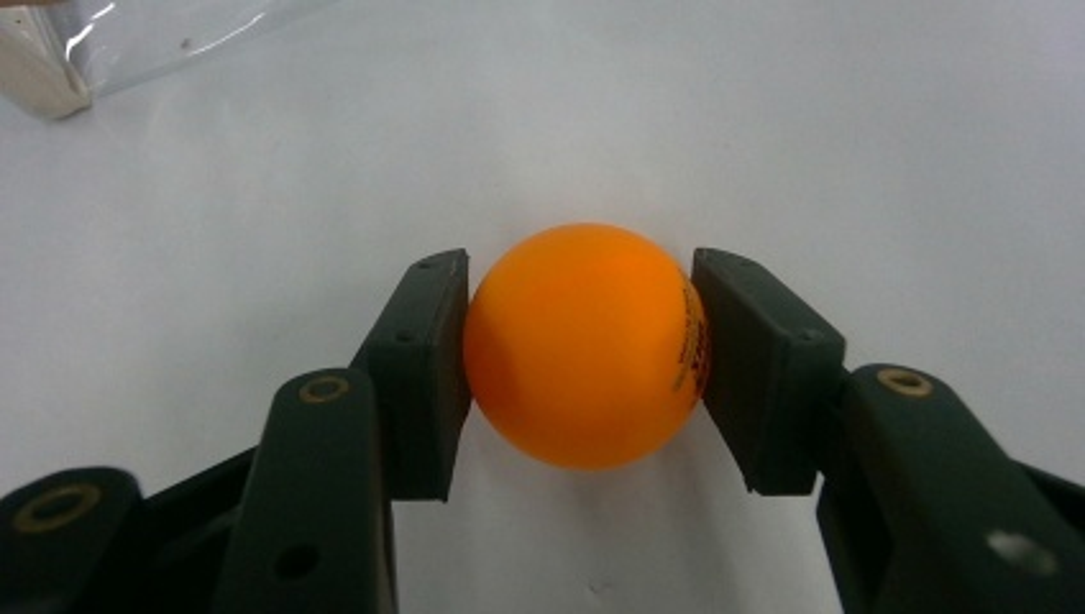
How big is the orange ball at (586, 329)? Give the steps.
Physical size ~ 3.8 cm
Opposite edges: (586, 223), (586, 466)
Size in pixels = 466 - 223 = 243 px
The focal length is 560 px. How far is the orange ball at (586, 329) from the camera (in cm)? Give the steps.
Distance from the camera = focal length * physical size / size in pixels = 560 * 3.8 / 243 = 8.8 cm
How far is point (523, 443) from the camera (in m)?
0.087
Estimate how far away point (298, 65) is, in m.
0.126
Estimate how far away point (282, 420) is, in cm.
6.5
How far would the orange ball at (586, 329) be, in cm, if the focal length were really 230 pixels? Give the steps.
Distance from the camera = focal length * physical size / size in pixels = 230 * 3.8 / 243 = 3.6 cm
